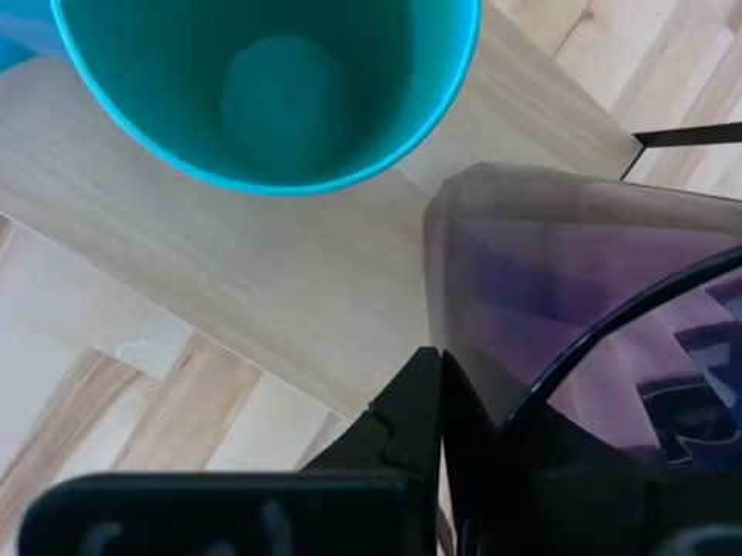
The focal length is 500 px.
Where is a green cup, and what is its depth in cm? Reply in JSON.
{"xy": [280, 93], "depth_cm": 21.4}
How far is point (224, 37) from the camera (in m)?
0.186
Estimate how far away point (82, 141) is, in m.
0.203
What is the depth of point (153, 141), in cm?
8.8
